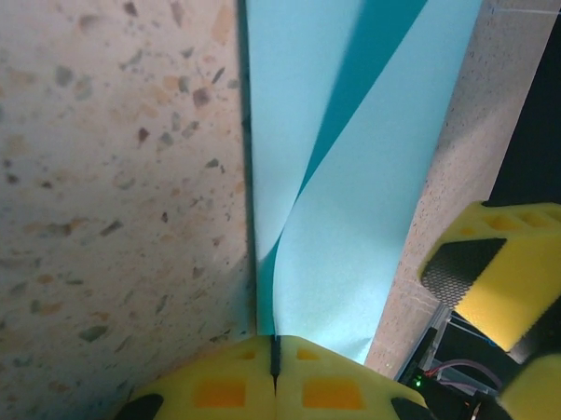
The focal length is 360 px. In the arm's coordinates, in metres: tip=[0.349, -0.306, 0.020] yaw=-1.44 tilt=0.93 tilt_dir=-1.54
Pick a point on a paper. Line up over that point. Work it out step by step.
Paper: pixel (352, 76)
Going straight down, the gripper lands at: (251, 340)
Offset right in the picture ≈ 0.035 m
Offset up in the picture ≈ 0.062 m
Picture right, in the arm's axes = (cos(yaw), sin(yaw)) = (cos(-1.44), sin(-1.44)) = (0.130, -0.991)
Picture up, in the arm's axes = (-sin(yaw), cos(yaw)) = (0.991, 0.130)
Move = offset right · picture right + offset up · picture up = 0.035 · (0.130, -0.991) + 0.062 · (0.991, 0.130) = (0.066, -0.027) m
Goal = tip + move = (0.349, -0.306) + (0.066, -0.027) = (0.415, -0.333) m
Length of the move = √(0.066² + (-0.027)²) = 0.071 m
Lined up already (within 0.02 m)? 0.071 ≥ 0.02, so no
